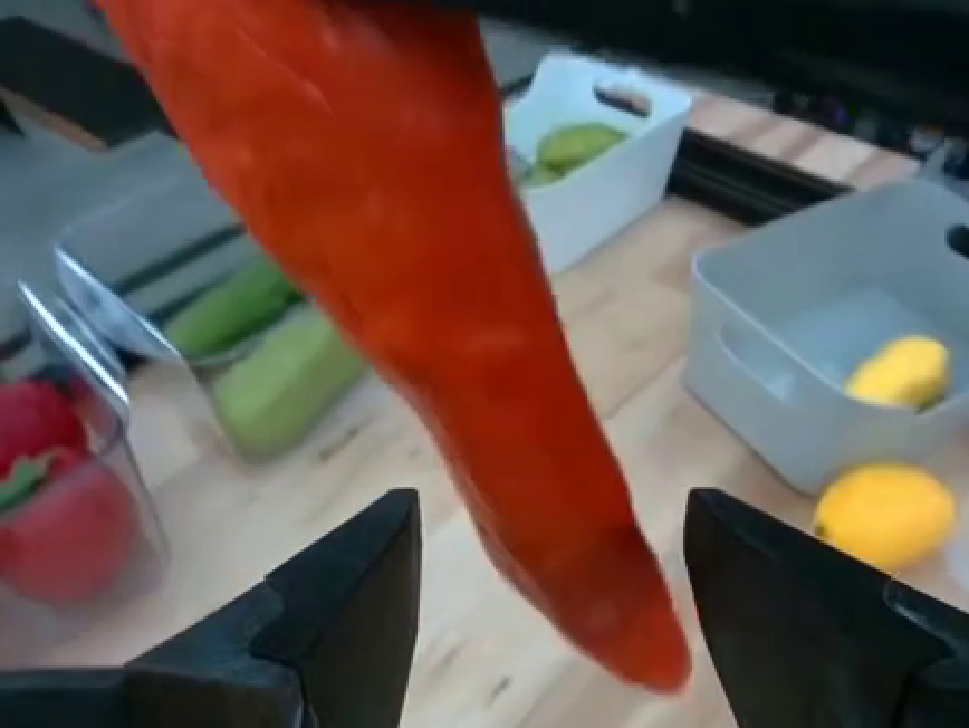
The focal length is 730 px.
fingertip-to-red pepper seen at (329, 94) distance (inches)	2.7
